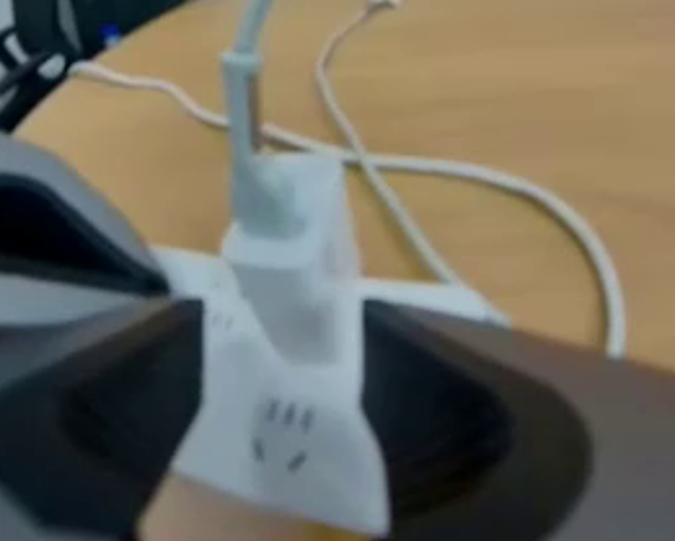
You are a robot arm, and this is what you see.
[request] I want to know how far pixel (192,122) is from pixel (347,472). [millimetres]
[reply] 281
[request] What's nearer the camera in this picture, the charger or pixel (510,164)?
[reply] charger
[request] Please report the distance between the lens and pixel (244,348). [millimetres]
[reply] 166
